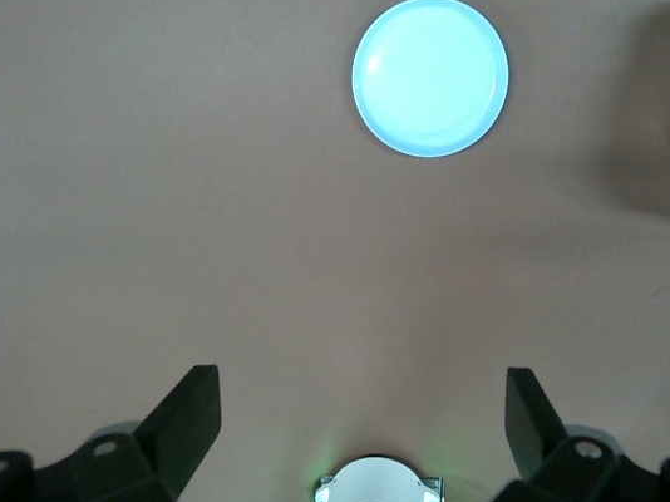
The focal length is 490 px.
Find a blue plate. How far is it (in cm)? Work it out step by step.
Pixel: (432, 64)
Edges: (353, 76), (507, 76)
Size in pixels = 507 − 353 = 154 px
Actual size ≈ 18.4 cm
Depth = focal length × actual size / size in pixels = 490 × 18.4 / 154 = 58.5 cm
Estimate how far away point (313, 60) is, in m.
0.596
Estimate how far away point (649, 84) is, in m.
0.585
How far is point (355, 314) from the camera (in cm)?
67.4
